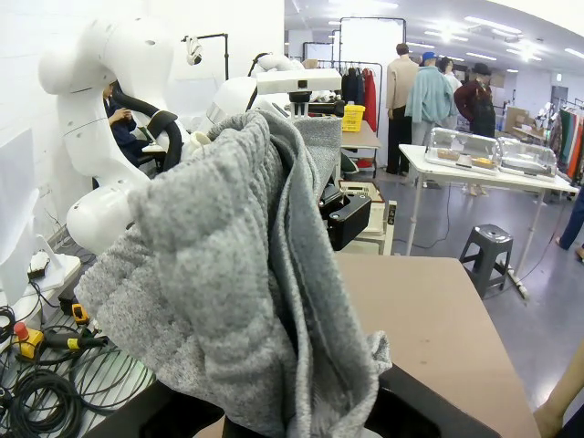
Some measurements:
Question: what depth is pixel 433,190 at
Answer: Roughly 3.88m

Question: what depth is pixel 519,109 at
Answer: Roughly 5.62m

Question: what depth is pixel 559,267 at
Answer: Roughly 2.25m

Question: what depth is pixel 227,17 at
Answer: Roughly 3.42m

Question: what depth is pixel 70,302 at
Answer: Roughly 0.78m

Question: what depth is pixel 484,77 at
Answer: Roughly 3.20m

